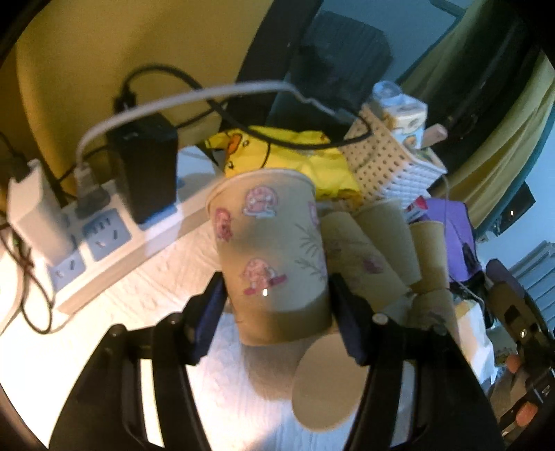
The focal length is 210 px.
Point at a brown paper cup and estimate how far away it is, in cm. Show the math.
Pixel: (263, 215)
Edge pixels: (222, 266), (322, 245)
Size in pixels = √((322 - 222)² + (266 - 245)²) = 102 px
Actual size ≈ 5.4 cm
Depth = focal length × actual size / size in pixels = 210 × 5.4 / 102 = 11.1 cm
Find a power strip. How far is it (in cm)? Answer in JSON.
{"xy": [112, 245], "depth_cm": 11.3}
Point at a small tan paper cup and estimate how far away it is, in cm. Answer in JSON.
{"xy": [428, 233], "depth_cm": 19.6}
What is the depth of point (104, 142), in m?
0.10
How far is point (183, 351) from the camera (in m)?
0.06
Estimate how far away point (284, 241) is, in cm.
9.9
